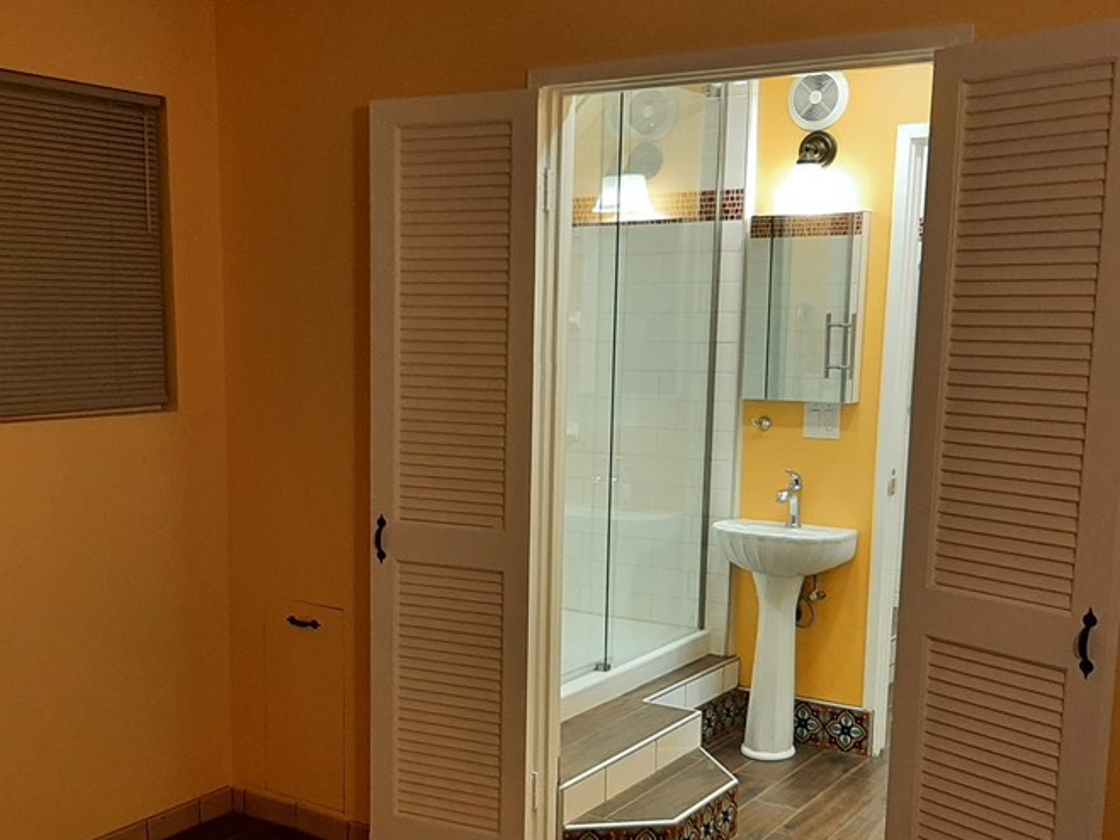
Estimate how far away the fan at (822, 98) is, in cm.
439.4
